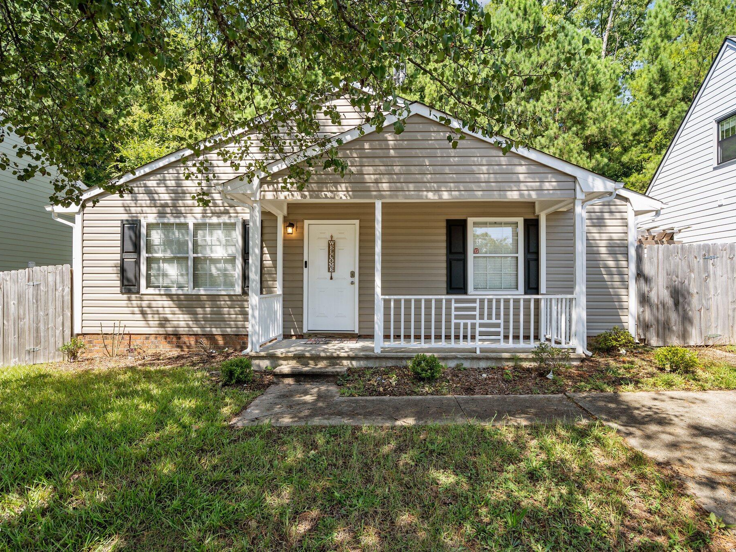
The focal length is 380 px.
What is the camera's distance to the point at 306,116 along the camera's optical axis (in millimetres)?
6403

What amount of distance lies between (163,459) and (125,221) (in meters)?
5.68

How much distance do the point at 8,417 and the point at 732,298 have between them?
10611 mm

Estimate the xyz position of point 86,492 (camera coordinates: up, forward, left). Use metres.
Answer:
(-1.44, 2.55, 1.88)

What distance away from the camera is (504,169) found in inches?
223

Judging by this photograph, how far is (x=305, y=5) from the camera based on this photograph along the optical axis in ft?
12.3

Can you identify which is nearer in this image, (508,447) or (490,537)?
(490,537)

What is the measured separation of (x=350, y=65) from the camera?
357 cm

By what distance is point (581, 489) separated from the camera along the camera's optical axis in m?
2.59

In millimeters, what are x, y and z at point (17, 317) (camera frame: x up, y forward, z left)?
(-670, 6252, 5706)

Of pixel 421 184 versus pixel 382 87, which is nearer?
pixel 382 87

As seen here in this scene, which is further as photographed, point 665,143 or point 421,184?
point 665,143

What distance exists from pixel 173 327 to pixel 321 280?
291cm

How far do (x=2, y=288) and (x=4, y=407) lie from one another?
3.09 meters

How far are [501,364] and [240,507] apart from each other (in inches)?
169

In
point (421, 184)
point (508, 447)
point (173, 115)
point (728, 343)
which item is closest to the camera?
point (508, 447)

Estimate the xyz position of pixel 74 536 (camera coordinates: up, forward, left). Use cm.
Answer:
(-149, 220, 168)

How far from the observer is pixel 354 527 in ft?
7.46

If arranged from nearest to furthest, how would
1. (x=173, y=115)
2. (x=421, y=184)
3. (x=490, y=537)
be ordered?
(x=490, y=537) → (x=421, y=184) → (x=173, y=115)

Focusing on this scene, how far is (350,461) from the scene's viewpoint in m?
2.96

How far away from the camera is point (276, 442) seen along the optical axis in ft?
10.8

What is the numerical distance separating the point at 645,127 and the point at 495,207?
1127 centimetres

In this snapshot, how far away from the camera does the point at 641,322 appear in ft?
22.5
